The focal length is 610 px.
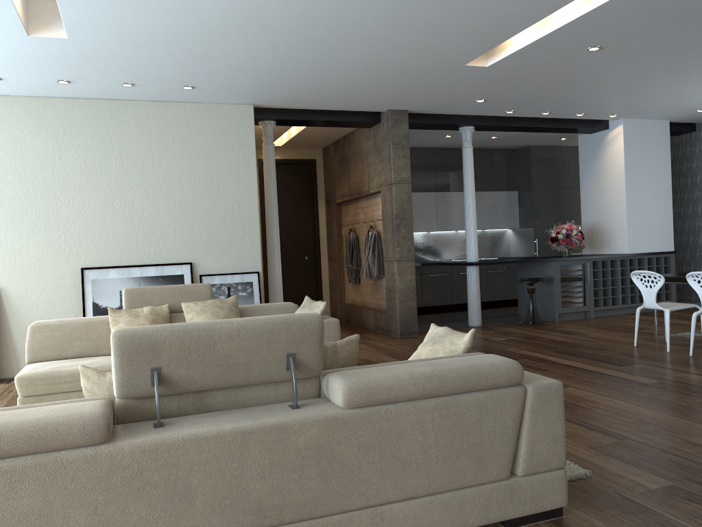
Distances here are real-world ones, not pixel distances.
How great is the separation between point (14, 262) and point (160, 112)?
226 cm

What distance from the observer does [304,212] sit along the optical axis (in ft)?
34.9

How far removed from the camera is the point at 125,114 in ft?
22.4

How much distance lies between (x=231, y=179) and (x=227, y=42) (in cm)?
227

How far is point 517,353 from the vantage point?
6.54 metres

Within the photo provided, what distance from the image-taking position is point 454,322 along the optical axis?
31.0 ft

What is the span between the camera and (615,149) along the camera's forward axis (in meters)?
9.41

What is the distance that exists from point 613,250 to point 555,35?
16.8ft

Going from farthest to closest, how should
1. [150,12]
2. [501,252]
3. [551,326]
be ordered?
[501,252]
[551,326]
[150,12]

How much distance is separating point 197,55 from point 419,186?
6.19 meters

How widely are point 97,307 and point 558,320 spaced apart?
625 centimetres

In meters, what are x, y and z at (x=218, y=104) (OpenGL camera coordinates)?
(-1.57, 1.87, -7.17)

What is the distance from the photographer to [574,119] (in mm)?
9284

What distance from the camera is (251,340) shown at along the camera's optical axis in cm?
230

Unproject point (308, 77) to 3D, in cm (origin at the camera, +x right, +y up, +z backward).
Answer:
(-44, 193, -632)

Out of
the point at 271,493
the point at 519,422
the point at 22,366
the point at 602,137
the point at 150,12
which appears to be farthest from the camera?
the point at 602,137

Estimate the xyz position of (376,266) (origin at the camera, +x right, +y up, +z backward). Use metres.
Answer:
(0.36, -0.04, -8.55)

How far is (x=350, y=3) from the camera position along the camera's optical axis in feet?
14.7

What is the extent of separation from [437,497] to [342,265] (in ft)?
26.0

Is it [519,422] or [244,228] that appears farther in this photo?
[244,228]

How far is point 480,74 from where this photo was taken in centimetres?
649

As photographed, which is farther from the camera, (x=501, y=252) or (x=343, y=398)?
(x=501, y=252)
